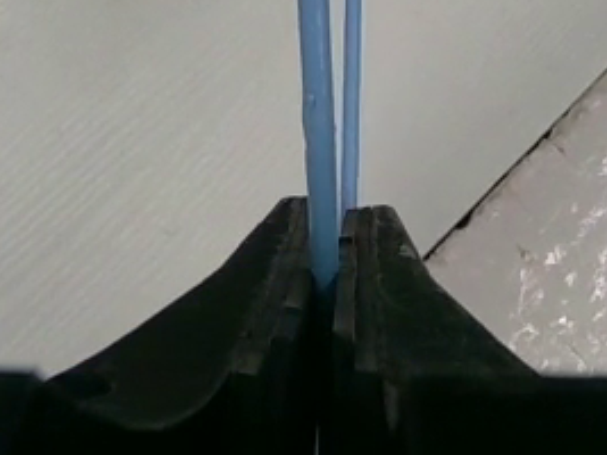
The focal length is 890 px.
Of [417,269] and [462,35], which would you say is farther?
[462,35]

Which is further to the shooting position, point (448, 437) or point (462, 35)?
point (462, 35)

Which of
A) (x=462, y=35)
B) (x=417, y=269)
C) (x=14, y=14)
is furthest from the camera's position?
(x=462, y=35)

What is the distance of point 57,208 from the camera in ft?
1.178

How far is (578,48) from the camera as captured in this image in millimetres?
381

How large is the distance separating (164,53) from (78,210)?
7.1 cm

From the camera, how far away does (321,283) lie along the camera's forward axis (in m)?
0.106

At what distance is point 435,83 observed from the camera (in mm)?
374

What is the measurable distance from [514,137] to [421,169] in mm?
44

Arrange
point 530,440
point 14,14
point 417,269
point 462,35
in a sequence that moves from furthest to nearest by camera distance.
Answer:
point 462,35
point 14,14
point 417,269
point 530,440

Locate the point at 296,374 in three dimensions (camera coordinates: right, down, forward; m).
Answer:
(0.000, 0.013, 0.080)

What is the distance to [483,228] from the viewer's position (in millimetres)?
386

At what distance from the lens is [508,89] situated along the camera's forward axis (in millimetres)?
379

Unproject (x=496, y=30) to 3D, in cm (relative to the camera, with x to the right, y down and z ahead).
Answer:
(8.4, -8.5, 37.4)

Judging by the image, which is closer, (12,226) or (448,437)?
(448,437)

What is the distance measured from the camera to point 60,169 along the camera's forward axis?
35.7cm

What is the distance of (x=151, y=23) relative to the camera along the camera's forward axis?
0.354m

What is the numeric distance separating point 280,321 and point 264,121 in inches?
10.96

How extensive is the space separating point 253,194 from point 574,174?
0.466 ft

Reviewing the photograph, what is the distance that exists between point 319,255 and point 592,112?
30.4cm

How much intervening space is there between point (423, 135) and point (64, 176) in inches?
5.81

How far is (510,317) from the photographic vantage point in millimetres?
394

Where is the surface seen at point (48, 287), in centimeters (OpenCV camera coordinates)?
(-10.0, 2.3, 36.3)
